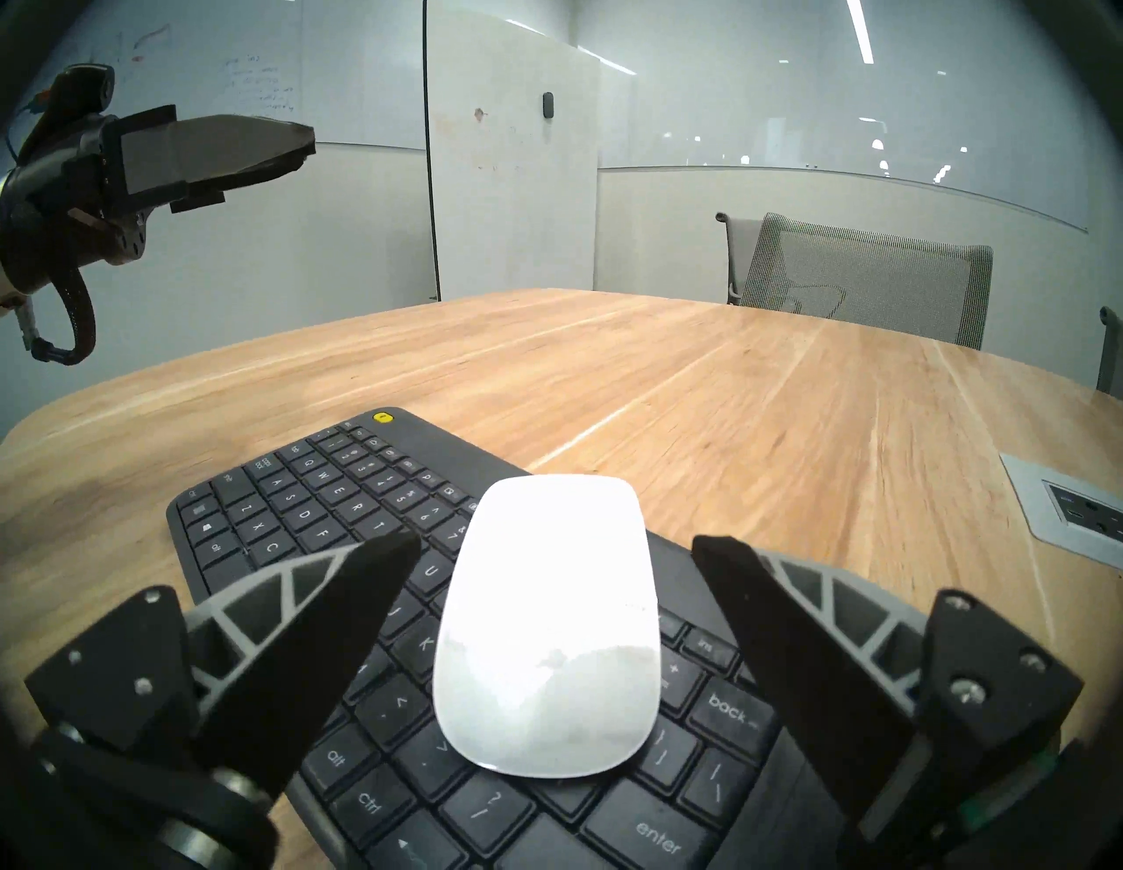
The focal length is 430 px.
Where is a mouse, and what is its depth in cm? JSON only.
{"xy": [550, 626], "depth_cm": 10.3}
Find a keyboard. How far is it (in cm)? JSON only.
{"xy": [339, 504], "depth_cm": 17.9}
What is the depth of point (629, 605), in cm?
10.7
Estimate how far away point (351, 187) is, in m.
1.73
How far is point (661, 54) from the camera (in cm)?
224.5
